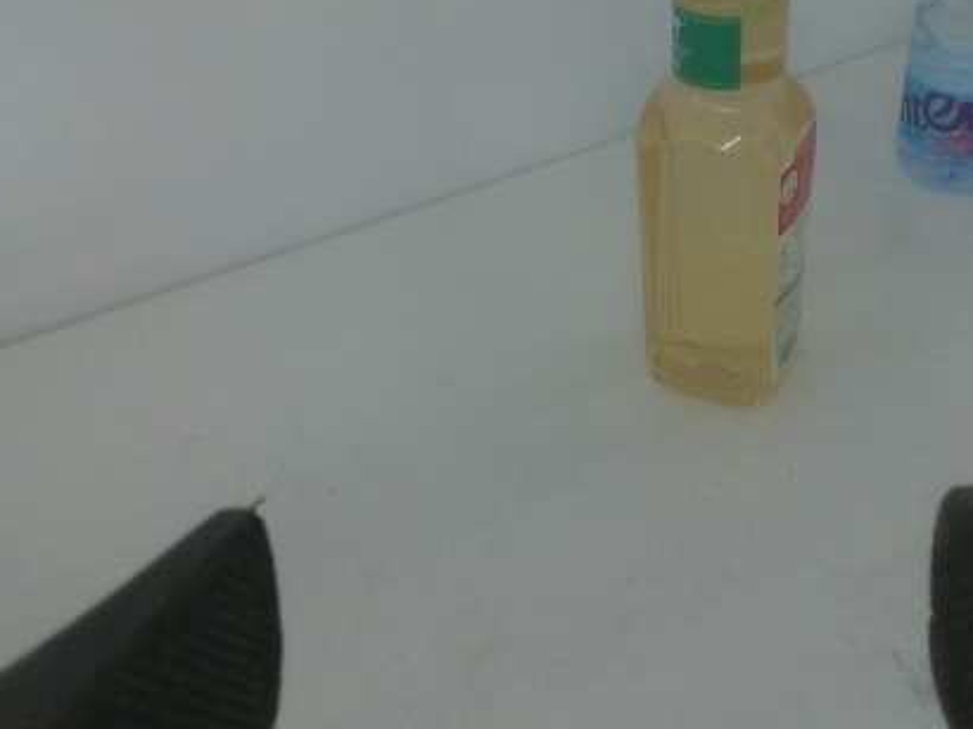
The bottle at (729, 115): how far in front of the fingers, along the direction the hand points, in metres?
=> 0.269 m
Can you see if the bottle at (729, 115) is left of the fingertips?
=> no
